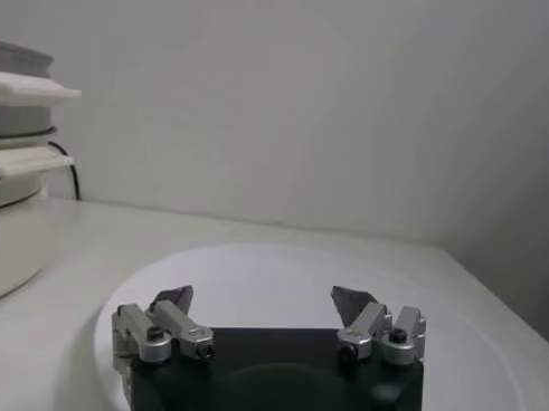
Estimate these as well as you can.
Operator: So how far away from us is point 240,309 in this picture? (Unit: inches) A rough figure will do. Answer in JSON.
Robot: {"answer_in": 14}
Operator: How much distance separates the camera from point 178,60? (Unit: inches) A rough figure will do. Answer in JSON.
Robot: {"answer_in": 22}
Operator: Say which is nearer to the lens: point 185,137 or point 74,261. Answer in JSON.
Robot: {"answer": "point 74,261"}
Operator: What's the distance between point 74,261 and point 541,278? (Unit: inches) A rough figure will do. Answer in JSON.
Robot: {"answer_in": 28}
